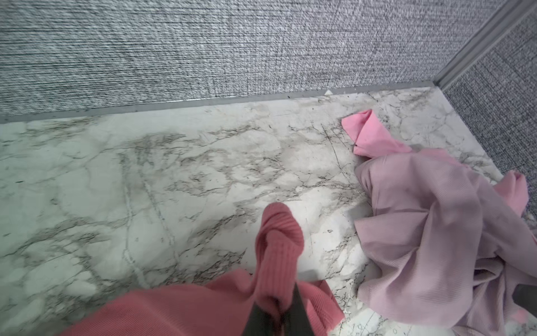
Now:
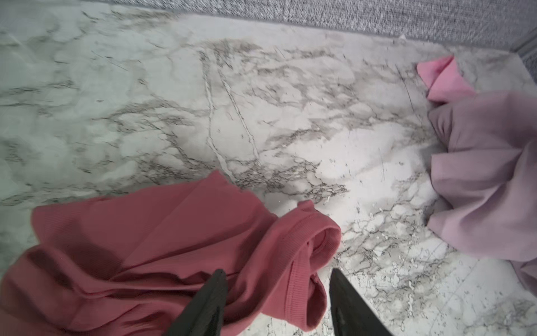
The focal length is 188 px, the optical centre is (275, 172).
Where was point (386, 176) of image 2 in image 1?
[314, 249]
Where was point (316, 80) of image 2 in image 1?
[241, 158]
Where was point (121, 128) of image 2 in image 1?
[28, 261]
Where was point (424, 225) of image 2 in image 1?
[355, 296]
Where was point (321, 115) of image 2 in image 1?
[247, 196]
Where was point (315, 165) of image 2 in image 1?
[239, 254]
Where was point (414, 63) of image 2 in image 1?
[339, 118]
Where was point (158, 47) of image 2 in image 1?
[74, 159]
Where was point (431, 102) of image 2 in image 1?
[358, 156]
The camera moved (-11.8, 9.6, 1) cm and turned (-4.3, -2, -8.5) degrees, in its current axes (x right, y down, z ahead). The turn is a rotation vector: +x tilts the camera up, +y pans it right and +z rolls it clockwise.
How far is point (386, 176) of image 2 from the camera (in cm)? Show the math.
Same point in image 1: (314, 249)
Lens distortion: small
Corrected for the turn = (314, 249) rotated by (4.3, 2, 8.5) degrees = (309, 239)
Disparity in x = 309 - 386 = -77 px
Pixels from centre = 309 - 275 = 34 px
Depth = (focal length * move right - pixels from centre * move ahead) / disparity = (188 * (-11.8) - 34 * 1) / (-77) = (-2218.4 - 34) / (-77) = -2252.4 / (-77) = 29.3 cm
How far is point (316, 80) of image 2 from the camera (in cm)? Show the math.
Same point in image 1: (241, 158)
Lens distortion: small, but non-square pixels can throw off triangulation
Estimated depth ≈ 33.6 cm
